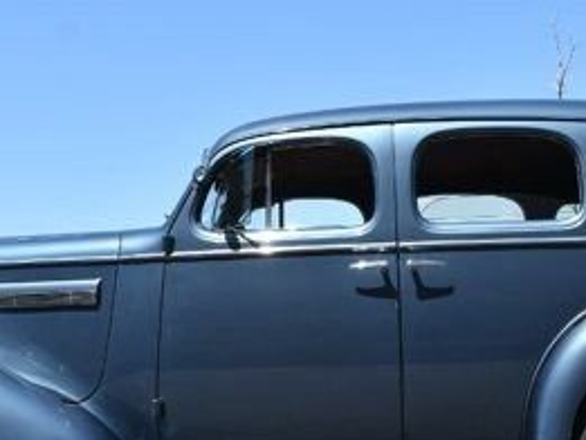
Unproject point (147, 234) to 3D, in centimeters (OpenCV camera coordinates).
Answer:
(-65, 7, 630)

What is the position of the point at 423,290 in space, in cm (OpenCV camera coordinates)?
(55, 30, 594)

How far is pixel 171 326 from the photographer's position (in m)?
6.10

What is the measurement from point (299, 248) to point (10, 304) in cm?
135

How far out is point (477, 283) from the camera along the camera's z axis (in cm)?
592

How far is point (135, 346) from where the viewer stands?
20.1ft

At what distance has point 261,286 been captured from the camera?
6048 millimetres

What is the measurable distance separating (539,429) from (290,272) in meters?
1.24

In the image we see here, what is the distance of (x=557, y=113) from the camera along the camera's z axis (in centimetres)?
628

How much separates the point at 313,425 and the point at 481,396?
2.36ft

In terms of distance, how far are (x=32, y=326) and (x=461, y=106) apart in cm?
215

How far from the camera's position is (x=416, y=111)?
632cm

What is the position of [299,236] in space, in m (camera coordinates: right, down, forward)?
(0.03, 0.07, 6.10)

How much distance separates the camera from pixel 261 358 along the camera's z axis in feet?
19.6

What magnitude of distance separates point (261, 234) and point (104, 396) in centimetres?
98

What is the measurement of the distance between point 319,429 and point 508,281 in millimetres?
1011

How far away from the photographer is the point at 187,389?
6.05 m

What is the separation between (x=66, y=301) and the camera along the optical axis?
6.26 meters
